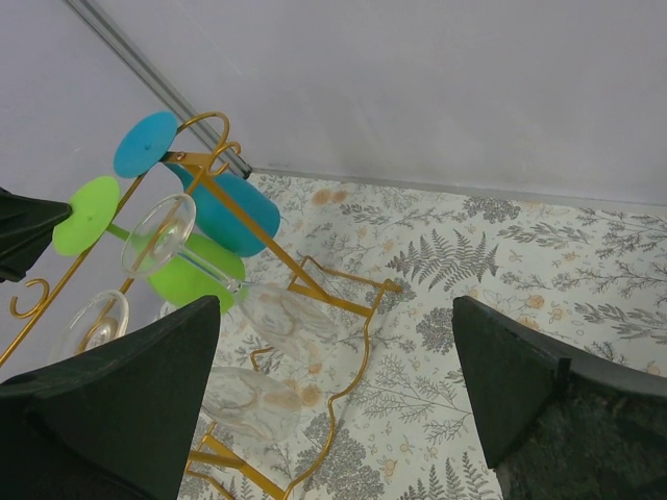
How far off is the spot at pixel 401,82 from whoever took this picture?
(a) 5.5 cm
(b) 50.2 cm
(c) 11.5 cm
(d) 24.0 cm
=> (b)
Would you say the spot at pixel 630,104 is behind the spot at pixel 313,94, depth-wise, from the camera's view?
(a) No
(b) Yes
=> (a)
Say the depth of the spot at pixel 1,275.
(a) 19.7 cm
(b) 35.5 cm
=> (b)
From the camera, how far is the spot at pixel 133,64?
(a) 44.3 cm
(b) 72.8 cm
=> (b)
The spot at pixel 152,64 is how far from the camera?
(a) 74.0 cm
(b) 45.3 cm
=> (a)
quick q: the spot at pixel 15,284 under 50 cm from the cam?
(a) Yes
(b) No
=> (b)
Checking: how far is the spot at pixel 401,82 from the spot at pixel 15,284?
(a) 324.4 cm
(b) 68.4 cm
(c) 149.0 cm
=> (b)
